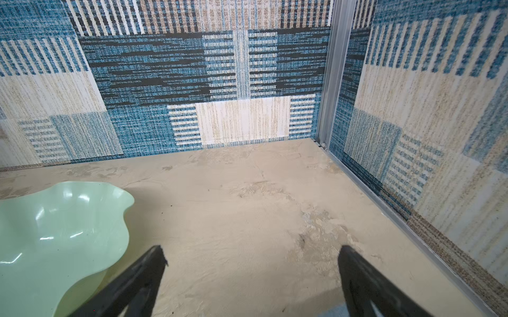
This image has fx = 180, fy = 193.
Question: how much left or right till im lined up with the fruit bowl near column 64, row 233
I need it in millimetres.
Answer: It comes to 257 millimetres left.

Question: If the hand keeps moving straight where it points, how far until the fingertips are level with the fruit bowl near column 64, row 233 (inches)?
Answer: Close to 4.6 inches.

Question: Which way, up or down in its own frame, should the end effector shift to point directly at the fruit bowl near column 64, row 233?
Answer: Go down.

